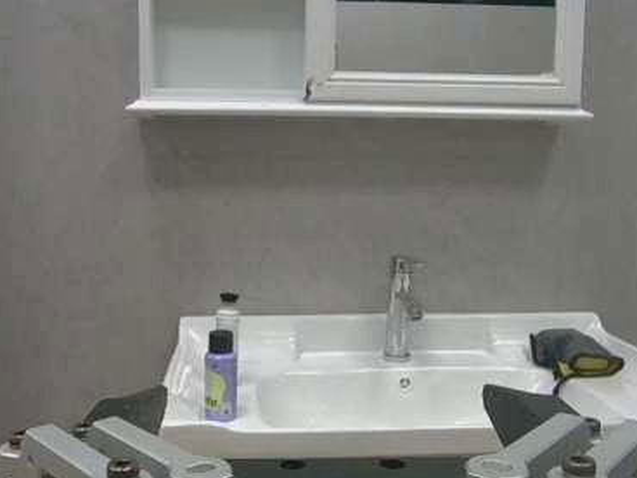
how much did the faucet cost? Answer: Can't tell from the photo.
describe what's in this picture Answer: A white bathroom sink with a chrome faucet, two bottles on the left and a dark grey and yellow item on the right, below a white wall cabinet, with gripper parts in the foreground.
the depth at the small purple bottle seen at (220, 374)? Answer: 3 feet
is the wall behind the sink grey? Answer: Yes, the wall is grey.
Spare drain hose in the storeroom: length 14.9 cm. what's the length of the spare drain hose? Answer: The spare drain hose is 14.9 cm long.
